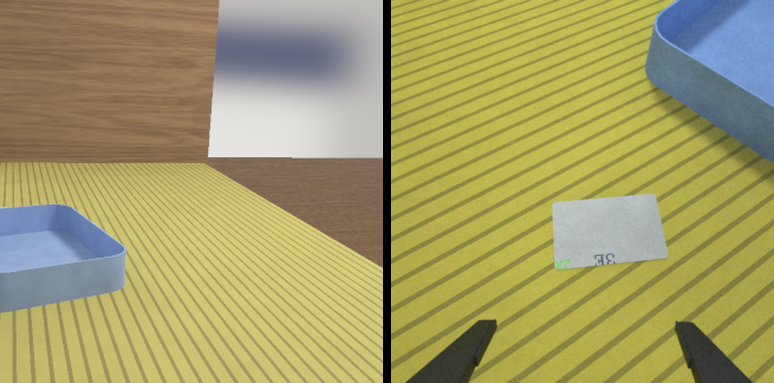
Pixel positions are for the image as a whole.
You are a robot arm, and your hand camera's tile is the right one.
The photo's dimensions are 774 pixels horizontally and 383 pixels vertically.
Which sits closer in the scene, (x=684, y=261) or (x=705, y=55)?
(x=684, y=261)

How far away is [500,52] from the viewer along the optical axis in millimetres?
306

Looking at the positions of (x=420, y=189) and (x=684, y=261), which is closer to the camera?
(x=684, y=261)

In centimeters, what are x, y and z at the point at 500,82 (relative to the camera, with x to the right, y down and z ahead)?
(-8.4, -11.1, 28.7)

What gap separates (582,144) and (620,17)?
190mm

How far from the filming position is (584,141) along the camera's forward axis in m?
0.25

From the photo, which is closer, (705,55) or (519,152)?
(519,152)

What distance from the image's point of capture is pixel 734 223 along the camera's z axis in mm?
215

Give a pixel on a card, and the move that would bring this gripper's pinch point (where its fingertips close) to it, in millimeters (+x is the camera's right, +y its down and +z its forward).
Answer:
(607, 231), offset (18, -29, 89)

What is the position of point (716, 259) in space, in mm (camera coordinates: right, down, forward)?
(103, 52, 204)

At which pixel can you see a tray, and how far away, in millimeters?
[766,62], 289 millimeters

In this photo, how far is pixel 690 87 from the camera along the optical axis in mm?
250

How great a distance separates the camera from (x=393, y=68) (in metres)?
0.30

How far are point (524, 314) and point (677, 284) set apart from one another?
0.361 ft

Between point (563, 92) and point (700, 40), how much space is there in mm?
172

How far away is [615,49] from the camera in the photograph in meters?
0.31

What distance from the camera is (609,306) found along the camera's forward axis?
193 mm

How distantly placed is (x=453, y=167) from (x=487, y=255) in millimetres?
86

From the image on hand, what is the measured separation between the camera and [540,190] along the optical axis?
23.3cm
